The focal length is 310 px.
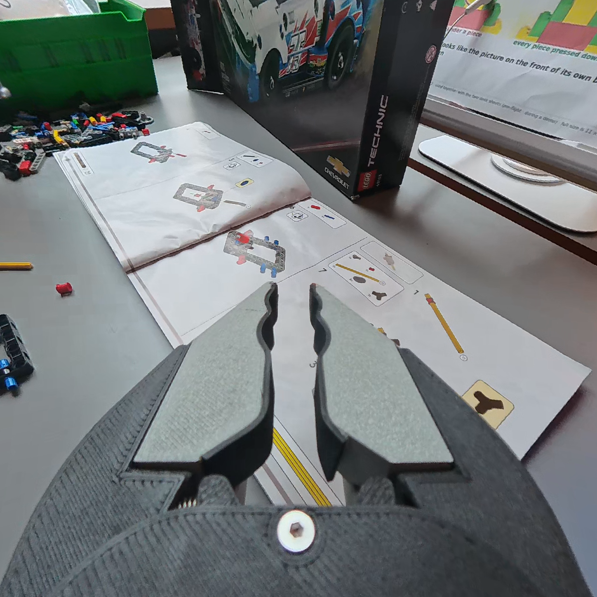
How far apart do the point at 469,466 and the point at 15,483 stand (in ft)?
0.679

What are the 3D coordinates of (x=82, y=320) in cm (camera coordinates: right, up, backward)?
(-15.5, -1.7, -22.1)

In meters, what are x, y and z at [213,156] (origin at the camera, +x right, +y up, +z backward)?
(-0.103, 0.170, -0.390)

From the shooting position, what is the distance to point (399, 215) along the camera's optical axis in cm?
31.9

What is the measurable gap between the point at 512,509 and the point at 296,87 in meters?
0.410

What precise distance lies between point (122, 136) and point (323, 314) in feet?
1.485

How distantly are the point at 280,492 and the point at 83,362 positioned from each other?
15.0cm

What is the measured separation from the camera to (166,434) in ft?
0.220

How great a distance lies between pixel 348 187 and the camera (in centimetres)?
33.3

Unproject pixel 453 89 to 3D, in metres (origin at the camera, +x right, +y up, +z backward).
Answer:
(0.146, 0.196, -0.309)

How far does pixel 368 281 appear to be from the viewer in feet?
0.816

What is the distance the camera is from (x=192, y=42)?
1.701ft

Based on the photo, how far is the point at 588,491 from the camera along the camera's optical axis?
154 millimetres

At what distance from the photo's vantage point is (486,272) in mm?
265

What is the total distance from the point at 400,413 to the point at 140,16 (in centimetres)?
65.4

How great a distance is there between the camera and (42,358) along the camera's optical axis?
0.656ft

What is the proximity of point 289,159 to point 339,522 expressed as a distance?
404 millimetres

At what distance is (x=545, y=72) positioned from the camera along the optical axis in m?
0.267
